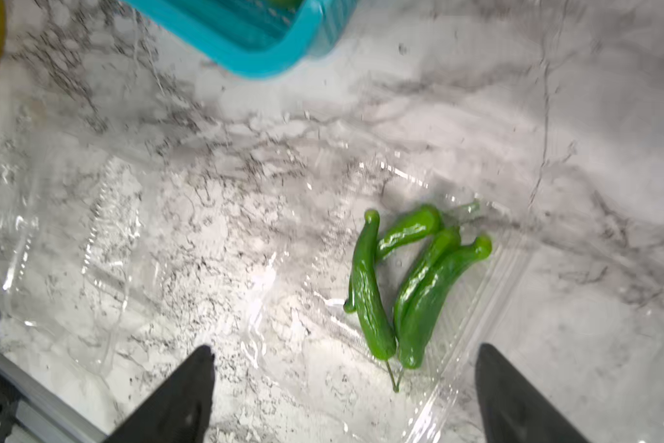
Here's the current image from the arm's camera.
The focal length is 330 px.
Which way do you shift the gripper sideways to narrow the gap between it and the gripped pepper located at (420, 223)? right
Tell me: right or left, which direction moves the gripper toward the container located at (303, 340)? left
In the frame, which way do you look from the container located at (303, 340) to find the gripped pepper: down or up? up
